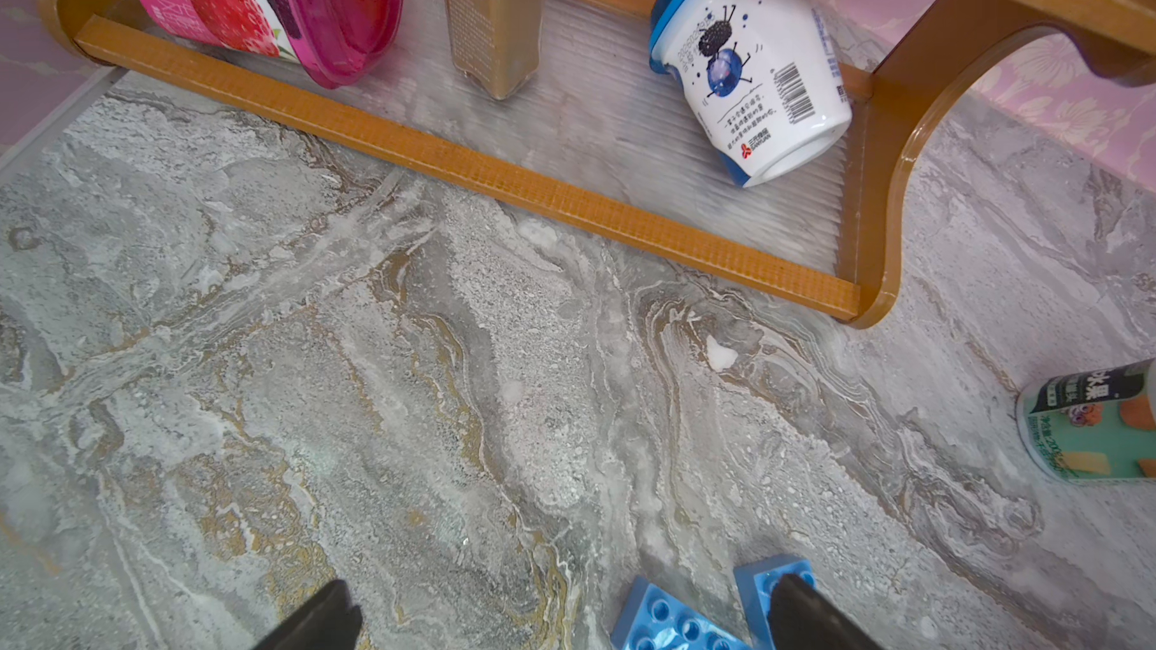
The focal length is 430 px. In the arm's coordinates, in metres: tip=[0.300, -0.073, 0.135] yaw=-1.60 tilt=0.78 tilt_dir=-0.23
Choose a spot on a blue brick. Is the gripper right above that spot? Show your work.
Blue brick: at (665, 637)
Going straight down, the gripper lands at: (516, 539)
Gap right in the picture ≈ 0.066 m
Gap up in the picture ≈ -0.038 m
Picture right, in the arm's axes = (cos(yaw), sin(yaw)) = (cos(-1.60), sin(-1.60)) = (-0.029, -1.000)
Picture up, in the arm's axes = (-sin(yaw), cos(yaw)) = (1.000, -0.029)
Move = gap right * picture right + gap up * picture up = 0.066 * (-0.029, -1.000) + (-0.038) * (1.000, -0.029) = (-0.040, -0.065) m
Target = tip + move = (0.300, -0.073) + (-0.040, -0.065) = (0.260, -0.138) m
Length of the move = sqrt((-0.040)^2 + (-0.065)^2) = 0.076 m
Lined up (within 0.02 m)? 0.076 >= 0.02, so no
